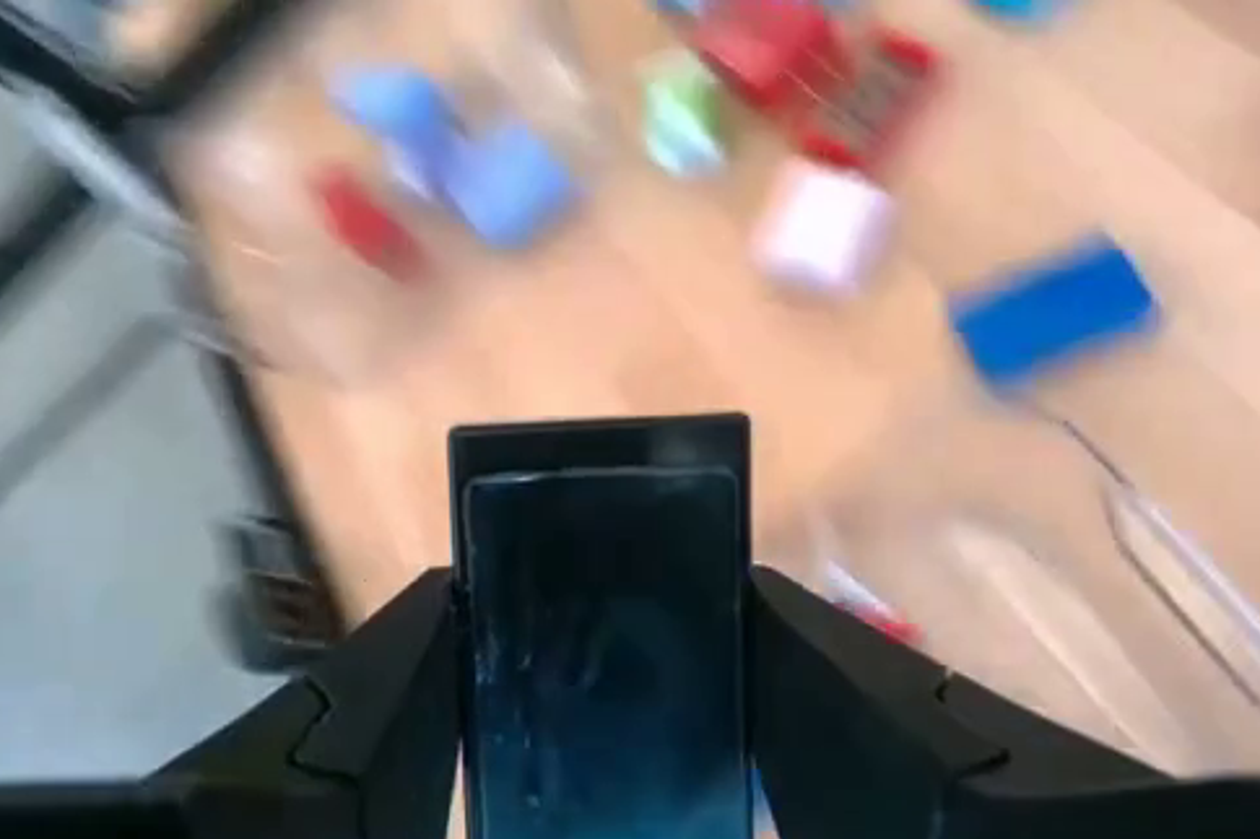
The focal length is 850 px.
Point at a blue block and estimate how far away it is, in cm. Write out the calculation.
Pixel: (1079, 302)
Opposite edges: (1034, 268), (1072, 354)
Span in pixels = sqrt((1072 - 1034)**2 + (354 - 268)**2) = 94 px
Physical span ~ 3.8 cm
Depth = focal length * physical span / span in pixels = 850 * 3.8 / 94 = 34.4 cm
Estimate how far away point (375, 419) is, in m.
0.493
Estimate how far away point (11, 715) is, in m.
1.862
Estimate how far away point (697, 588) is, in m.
0.097
